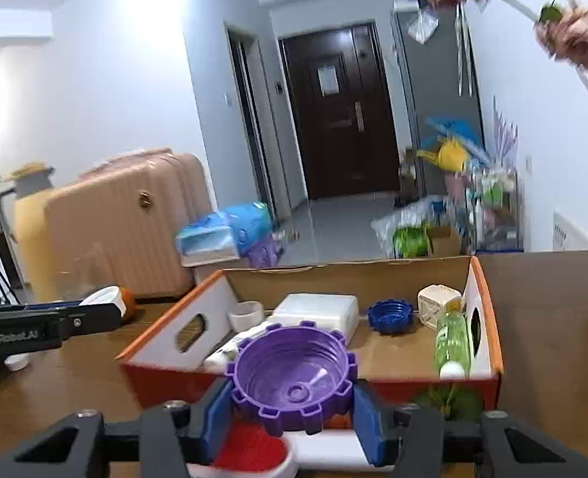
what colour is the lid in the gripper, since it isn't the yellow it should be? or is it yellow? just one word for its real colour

purple

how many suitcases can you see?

there's one suitcase.

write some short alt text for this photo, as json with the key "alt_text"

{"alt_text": "a gripper holding a purple lid in front of an open box of small items on a brown table"}

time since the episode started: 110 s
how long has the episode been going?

it's been going for 110 s.

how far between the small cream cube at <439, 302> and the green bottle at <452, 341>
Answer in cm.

6.6 cm

